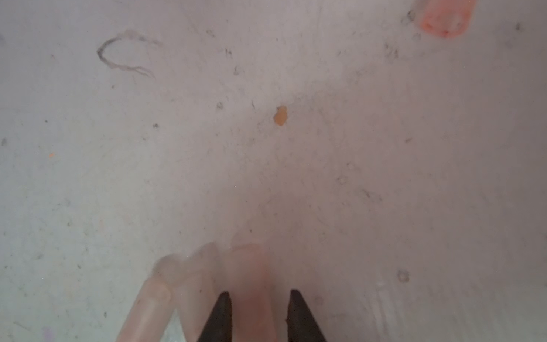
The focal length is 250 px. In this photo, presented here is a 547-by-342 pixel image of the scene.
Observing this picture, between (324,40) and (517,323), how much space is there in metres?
0.13

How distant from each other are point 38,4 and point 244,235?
0.14 meters

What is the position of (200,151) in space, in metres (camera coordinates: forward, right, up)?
(0.106, -0.033, 0.008)

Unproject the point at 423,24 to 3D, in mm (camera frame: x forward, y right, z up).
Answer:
(103, 60, 55)

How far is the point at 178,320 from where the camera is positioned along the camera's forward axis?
0.10m

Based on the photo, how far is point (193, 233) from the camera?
10.6 centimetres

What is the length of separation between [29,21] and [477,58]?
0.20m

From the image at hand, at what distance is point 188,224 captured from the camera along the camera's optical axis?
0.11 metres

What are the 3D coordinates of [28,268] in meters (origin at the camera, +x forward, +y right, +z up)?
(0.107, -0.113, -0.042)

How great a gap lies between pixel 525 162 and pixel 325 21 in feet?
0.30

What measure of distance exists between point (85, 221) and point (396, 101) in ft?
0.47

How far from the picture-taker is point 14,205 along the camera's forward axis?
0.354ft

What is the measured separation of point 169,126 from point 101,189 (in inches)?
1.60

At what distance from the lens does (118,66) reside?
0.11 metres

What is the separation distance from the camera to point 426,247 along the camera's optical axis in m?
0.10

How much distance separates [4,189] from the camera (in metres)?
0.11

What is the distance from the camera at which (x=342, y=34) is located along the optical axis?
0.10 metres

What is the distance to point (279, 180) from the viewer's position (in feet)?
0.34
